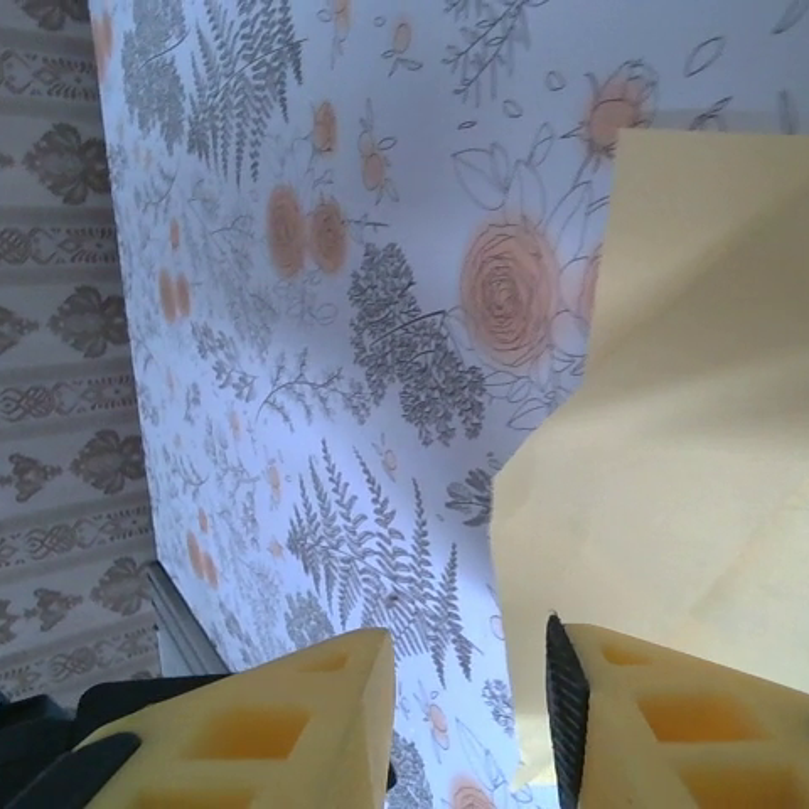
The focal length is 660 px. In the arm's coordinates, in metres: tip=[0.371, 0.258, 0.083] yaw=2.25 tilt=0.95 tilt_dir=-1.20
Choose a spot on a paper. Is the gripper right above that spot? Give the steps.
Paper: at (710, 405)
Going straight down, the gripper lands at: (743, 534)
Offset right in the picture ≈ -0.008 m
Offset up in the picture ≈ 0.025 m
Picture right, in the arm's axes = (cos(yaw), sin(yaw)) = (cos(2.25), sin(2.25)) = (-0.628, 0.778)
Picture up, in the arm's axes = (-sin(yaw), cos(yaw)) = (-0.778, -0.628)
Move = offset right × picture right + offset up × picture up = -0.008 × (-0.628, 0.778) + 0.025 × (-0.778, -0.628) = (-0.014, -0.022) m
Goal = tip + move = (0.371, 0.258) + (-0.014, -0.022) = (0.357, 0.236) m
Length of the move = √((-0.014)² + (-0.022)²) = 0.026 m
Lined up (within 0.02 m)? 0.026 ≥ 0.02, so no
